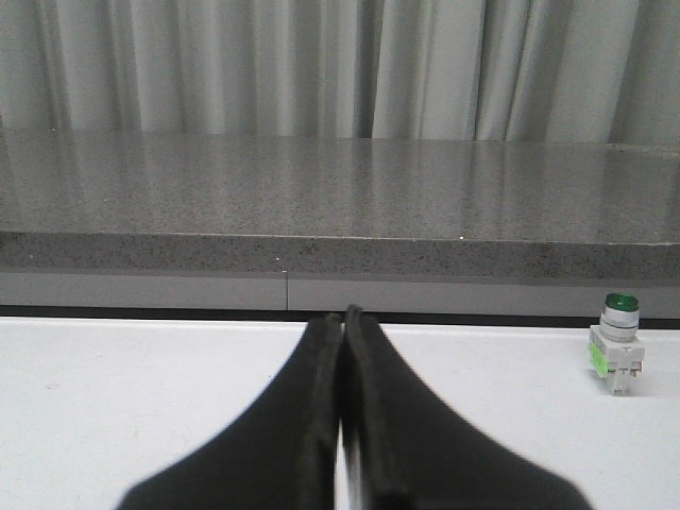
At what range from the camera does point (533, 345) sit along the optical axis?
512 mm

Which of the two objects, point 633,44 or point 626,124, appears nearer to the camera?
point 633,44

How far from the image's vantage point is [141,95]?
3.549ft

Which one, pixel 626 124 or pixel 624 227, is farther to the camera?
pixel 626 124

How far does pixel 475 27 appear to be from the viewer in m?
1.007

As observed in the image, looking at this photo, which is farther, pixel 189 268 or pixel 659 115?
pixel 659 115

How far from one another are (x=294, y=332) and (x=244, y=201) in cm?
18.3

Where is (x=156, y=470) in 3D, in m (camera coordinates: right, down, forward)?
(-0.124, 0.160, 0.353)

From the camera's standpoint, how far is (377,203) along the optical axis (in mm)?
630

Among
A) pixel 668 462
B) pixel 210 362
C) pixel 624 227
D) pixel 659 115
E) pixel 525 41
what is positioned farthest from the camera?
pixel 659 115

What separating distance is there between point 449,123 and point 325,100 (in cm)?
26.3

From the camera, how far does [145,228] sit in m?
0.523

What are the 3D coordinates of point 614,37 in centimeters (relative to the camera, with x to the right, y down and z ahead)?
(54.7, -38.7, 105.1)

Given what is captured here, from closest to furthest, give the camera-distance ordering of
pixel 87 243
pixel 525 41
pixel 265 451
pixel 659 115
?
pixel 265 451 < pixel 87 243 < pixel 525 41 < pixel 659 115

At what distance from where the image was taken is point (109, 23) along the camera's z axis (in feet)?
3.467

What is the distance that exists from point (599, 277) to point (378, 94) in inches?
25.94

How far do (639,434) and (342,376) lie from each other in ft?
1.262

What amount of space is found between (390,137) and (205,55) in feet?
1.340

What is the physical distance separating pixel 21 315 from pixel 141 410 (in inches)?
9.32

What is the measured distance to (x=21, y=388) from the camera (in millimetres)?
433

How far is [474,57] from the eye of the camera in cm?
102.7

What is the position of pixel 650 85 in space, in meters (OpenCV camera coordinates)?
(0.663, -0.312, 1.124)

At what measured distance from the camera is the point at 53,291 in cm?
54.6
